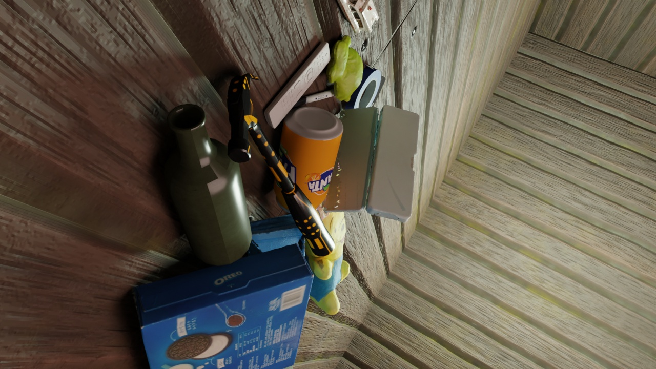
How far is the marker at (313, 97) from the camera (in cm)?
67.4
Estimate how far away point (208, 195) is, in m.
0.434
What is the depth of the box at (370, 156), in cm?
72.8
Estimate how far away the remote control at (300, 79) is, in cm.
59.6
